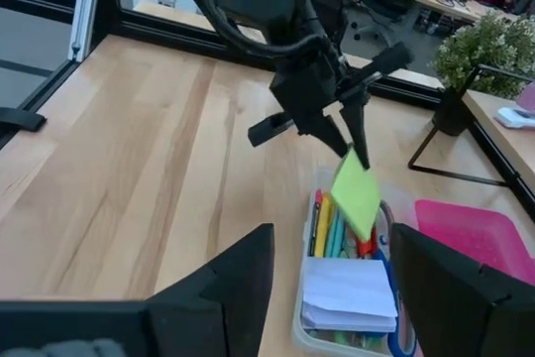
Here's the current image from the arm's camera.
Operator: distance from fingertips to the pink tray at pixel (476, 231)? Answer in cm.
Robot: roughly 39.8 cm
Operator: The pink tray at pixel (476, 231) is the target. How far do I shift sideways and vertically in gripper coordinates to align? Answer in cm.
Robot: right by 22.7 cm / down by 16.2 cm
